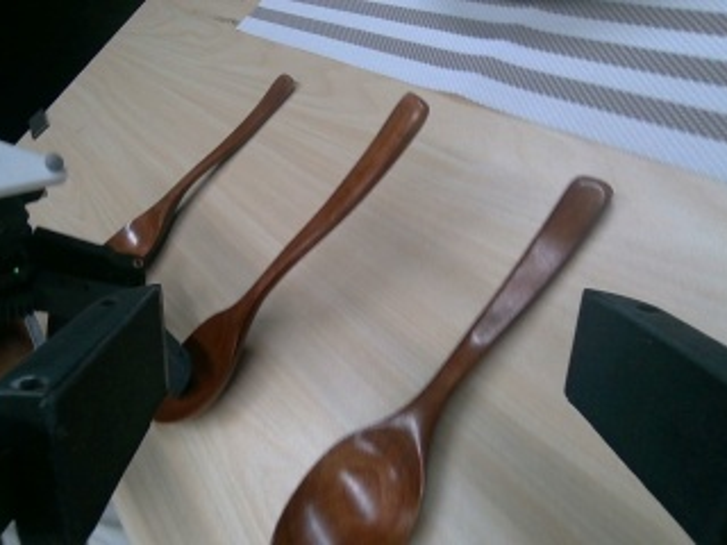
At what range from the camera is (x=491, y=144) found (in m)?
0.228

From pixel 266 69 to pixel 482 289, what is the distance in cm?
23.3

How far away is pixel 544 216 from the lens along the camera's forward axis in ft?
0.661

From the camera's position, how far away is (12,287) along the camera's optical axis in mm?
198

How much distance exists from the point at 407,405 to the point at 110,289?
149mm

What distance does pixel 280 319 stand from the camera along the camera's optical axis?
0.232 m

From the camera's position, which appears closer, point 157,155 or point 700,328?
point 700,328

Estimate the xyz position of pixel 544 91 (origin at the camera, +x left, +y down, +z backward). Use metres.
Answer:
(-0.080, -0.081, -0.229)

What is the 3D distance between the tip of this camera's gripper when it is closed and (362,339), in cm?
9.9

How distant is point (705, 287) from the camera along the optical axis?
167 millimetres

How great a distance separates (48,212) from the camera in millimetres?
380

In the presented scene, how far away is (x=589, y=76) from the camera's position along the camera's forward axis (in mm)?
223

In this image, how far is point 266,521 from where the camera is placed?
190 millimetres

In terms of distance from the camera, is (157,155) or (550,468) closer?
(550,468)

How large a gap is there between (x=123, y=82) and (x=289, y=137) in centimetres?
24.4

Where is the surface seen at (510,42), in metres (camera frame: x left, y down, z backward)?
(-0.072, -0.114, -0.251)

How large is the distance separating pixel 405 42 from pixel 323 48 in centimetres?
6.1

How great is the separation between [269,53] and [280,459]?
276mm

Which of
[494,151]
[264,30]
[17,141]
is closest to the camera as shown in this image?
[494,151]

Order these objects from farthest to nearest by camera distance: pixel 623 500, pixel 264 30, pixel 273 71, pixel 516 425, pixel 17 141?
pixel 17 141, pixel 264 30, pixel 273 71, pixel 516 425, pixel 623 500

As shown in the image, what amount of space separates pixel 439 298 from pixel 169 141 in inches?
9.80

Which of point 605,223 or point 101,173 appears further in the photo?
point 101,173

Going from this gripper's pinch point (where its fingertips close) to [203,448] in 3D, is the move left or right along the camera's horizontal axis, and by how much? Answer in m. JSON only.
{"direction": "left", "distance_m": 0.071}

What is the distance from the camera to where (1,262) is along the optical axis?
0.197 meters

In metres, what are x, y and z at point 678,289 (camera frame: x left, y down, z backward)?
(-0.102, 0.006, -0.170)

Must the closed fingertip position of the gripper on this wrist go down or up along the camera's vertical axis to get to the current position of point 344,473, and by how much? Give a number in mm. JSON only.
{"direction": "down", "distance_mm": 64}

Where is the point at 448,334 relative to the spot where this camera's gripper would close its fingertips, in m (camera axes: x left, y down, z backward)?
(-0.034, 0.018, -0.082)
